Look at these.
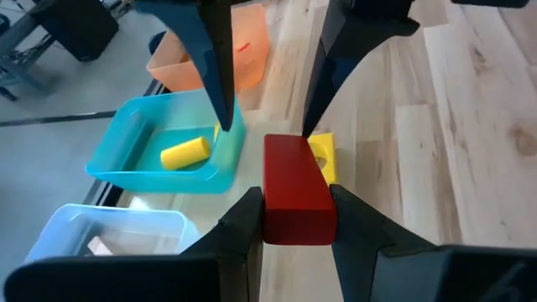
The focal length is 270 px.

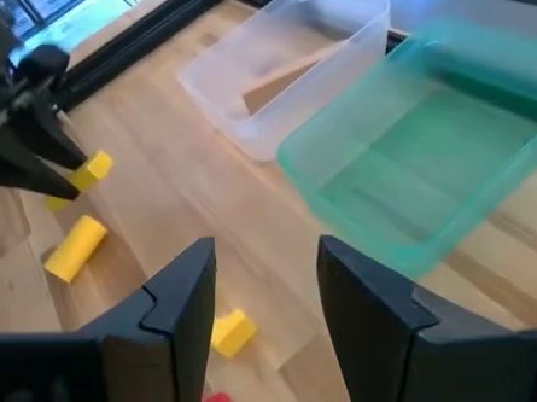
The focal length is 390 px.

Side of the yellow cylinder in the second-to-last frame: left.
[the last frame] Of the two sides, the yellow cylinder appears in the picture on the left.
